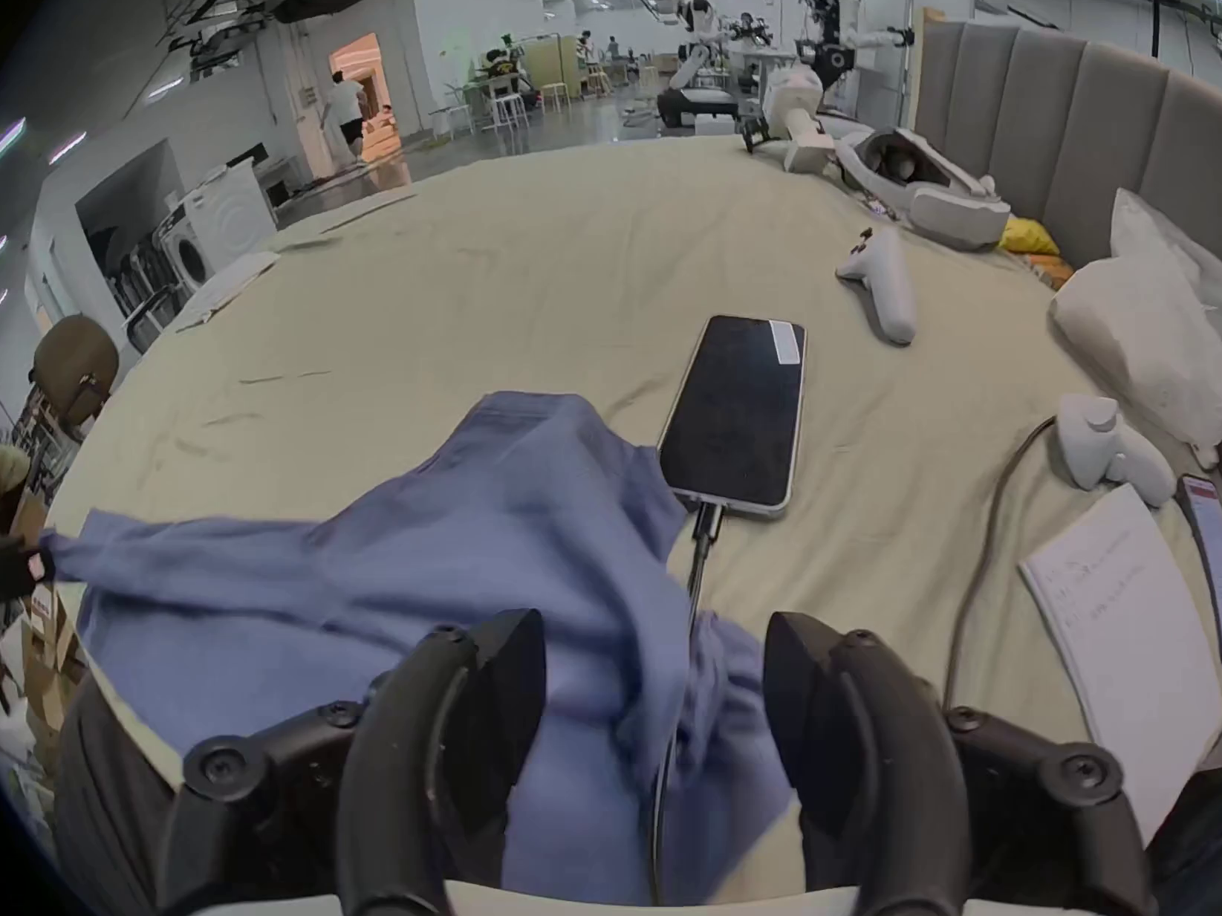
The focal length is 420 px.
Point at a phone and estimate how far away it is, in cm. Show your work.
Location: (731, 429)
Edges: (673, 405), (799, 421)
Size in the image = sqrt((799 - 673)^2 + (421 - 405)^2) = 127 px
Actual size ≈ 7.2 cm
Depth = focal length * actual size / size in the image = 420 * 7.2 / 127 = 23.8 cm
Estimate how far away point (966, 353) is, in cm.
26.5
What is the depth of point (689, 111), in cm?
291.7
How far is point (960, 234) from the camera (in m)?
0.370
